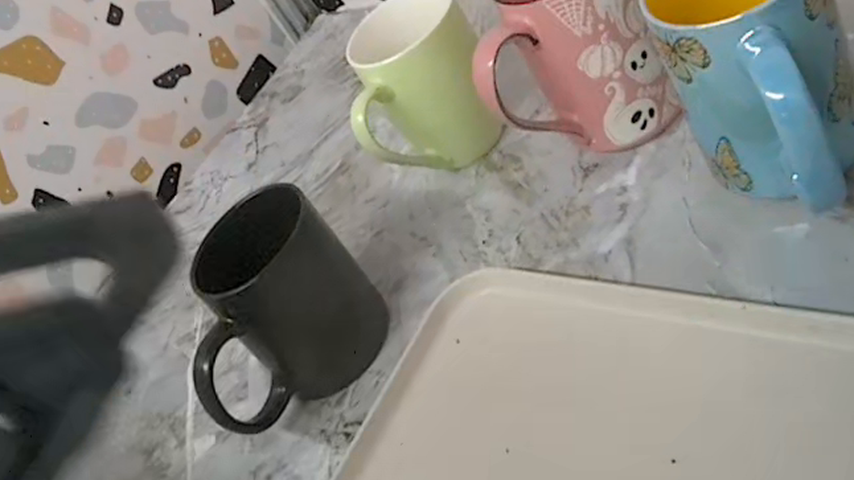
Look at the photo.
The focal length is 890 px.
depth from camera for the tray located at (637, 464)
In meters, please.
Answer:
0.396
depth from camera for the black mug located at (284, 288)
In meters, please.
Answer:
0.491
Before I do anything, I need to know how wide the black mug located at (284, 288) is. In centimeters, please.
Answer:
10.5
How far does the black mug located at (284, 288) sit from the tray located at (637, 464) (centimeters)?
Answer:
20.6
